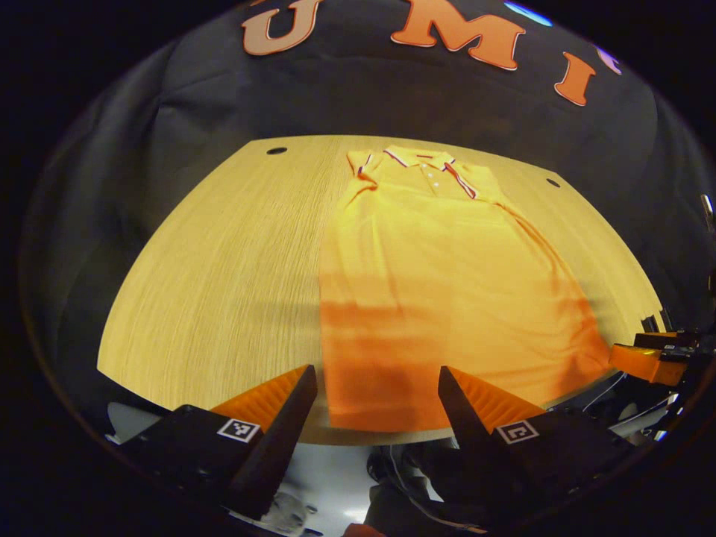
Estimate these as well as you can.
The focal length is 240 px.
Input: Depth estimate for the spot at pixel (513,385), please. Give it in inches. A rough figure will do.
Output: 7 inches
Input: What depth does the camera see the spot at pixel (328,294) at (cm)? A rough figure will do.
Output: 25 centimeters
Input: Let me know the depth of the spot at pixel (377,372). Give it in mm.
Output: 197 millimeters
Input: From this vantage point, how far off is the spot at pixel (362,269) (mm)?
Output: 277 millimeters
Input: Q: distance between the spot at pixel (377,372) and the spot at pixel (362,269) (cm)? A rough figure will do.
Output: 13 centimeters
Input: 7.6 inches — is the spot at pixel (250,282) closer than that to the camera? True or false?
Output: False
